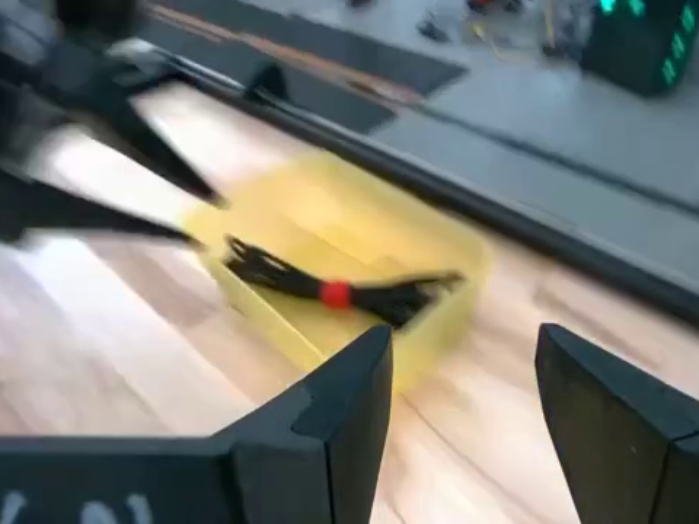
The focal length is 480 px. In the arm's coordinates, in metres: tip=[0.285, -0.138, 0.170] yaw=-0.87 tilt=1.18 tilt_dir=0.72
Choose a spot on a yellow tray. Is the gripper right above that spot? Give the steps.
Yellow tray: at (342, 224)
Going straight down, the gripper lands: below the image
Gap right in the image ≈ -0.088 m
Gap up in the image ≈ 0.254 m
Image right, in the arm's axes = (cos(yaw), sin(yaw)) = (cos(-0.87), sin(-0.87)) = (0.645, -0.764)
Image up, in the arm's axes = (-sin(yaw), cos(yaw)) = (0.764, 0.645)
Move = gap right × image right + gap up × image up = -0.088 × (0.645, -0.764) + 0.254 × (0.764, 0.645) = (0.137, 0.231) m
Target = tip + move = (0.285, -0.138) + (0.137, 0.231) = (0.422, 0.093) m
Length of the move = √(0.137² + 0.231²) = 0.269 m
Lined up (within 0.02 m)? 0.269 ≥ 0.02, so no
